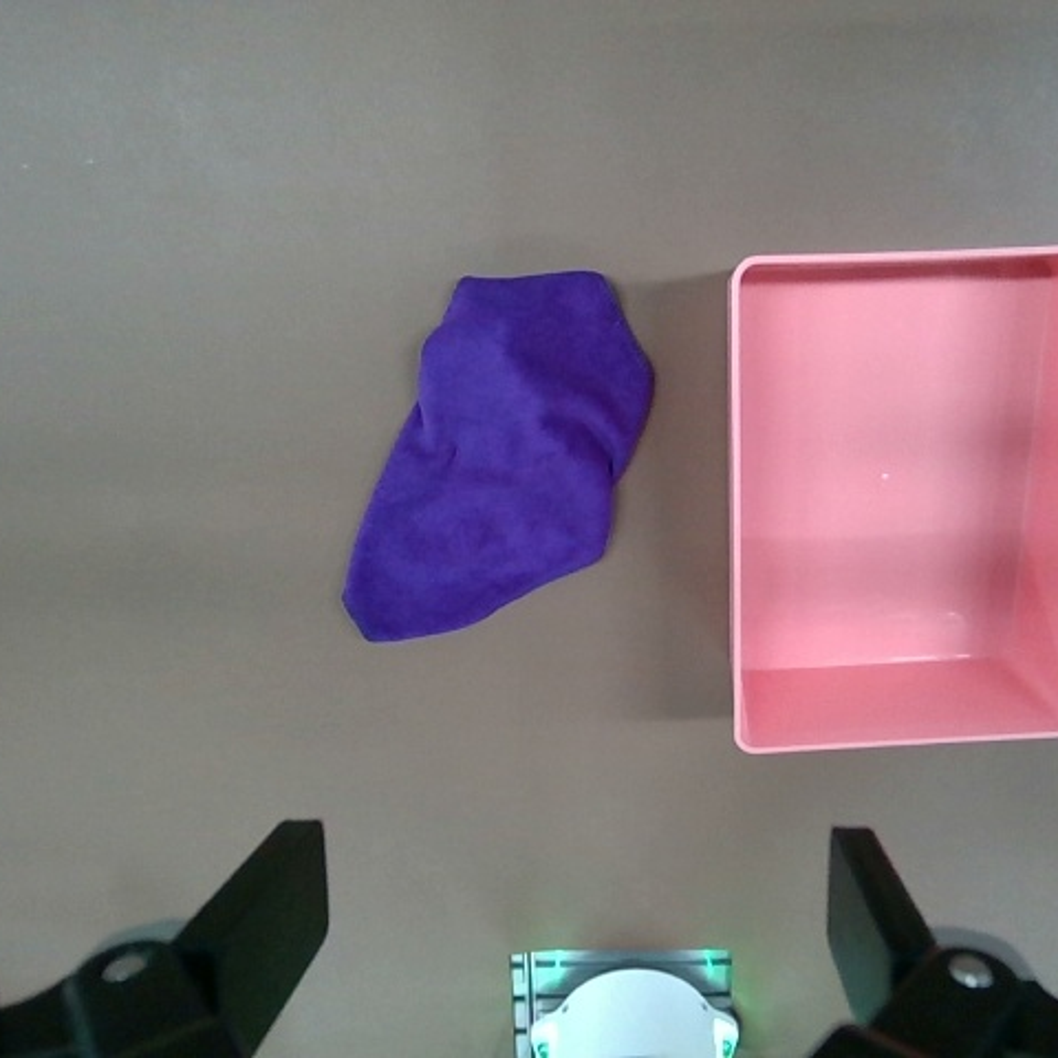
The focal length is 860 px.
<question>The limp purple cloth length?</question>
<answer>Approx. 27.5 centimeters.</answer>
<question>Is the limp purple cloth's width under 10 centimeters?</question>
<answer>No.</answer>
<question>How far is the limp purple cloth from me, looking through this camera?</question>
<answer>Approx. 61.2 centimeters.</answer>
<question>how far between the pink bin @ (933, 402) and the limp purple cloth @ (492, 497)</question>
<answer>Approx. 32.0 centimeters.</answer>
